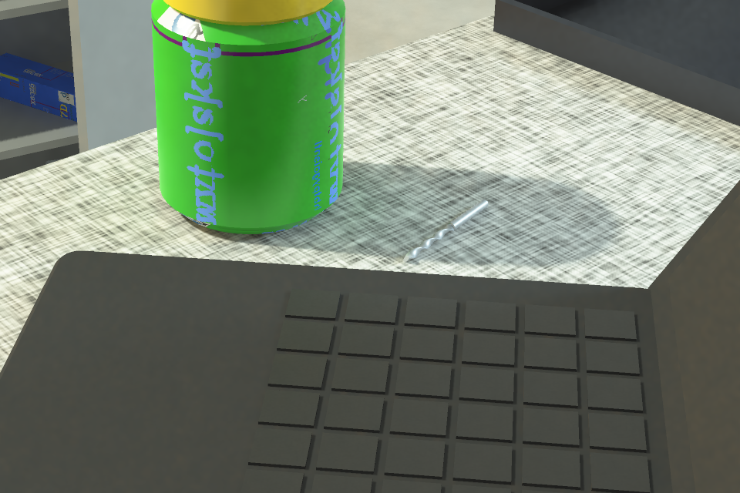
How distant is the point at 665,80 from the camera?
69.2 centimetres

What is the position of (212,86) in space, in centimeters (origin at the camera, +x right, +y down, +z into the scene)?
(-5.4, -5.4, 55.3)

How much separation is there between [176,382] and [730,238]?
0.571 ft

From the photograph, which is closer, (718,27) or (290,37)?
(290,37)

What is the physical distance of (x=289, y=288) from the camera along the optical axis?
0.534 m

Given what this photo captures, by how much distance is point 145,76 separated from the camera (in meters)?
1.759

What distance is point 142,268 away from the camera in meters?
0.542

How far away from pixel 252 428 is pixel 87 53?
4.127 ft

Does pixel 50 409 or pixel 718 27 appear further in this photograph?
pixel 718 27

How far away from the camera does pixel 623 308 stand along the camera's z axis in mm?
528

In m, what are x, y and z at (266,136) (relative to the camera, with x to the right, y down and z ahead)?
(-0.036, -0.038, 0.562)

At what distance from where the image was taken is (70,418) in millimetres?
470

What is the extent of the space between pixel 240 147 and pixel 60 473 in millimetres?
155

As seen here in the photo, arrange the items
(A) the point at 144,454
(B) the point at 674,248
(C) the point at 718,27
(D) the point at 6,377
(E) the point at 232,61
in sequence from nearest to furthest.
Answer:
(A) the point at 144,454 → (D) the point at 6,377 → (E) the point at 232,61 → (B) the point at 674,248 → (C) the point at 718,27

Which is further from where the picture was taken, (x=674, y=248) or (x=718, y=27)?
(x=718, y=27)

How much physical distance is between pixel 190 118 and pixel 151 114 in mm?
1241

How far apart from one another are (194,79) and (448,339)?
0.129 metres

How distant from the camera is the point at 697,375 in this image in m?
0.470

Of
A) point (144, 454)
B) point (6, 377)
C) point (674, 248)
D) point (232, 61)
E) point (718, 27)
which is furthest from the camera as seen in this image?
point (718, 27)

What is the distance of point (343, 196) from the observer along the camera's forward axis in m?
0.614

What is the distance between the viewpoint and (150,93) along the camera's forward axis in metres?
1.776

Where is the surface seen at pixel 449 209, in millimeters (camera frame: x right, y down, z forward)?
(29, -14, 606)

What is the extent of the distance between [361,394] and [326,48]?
13.6 centimetres
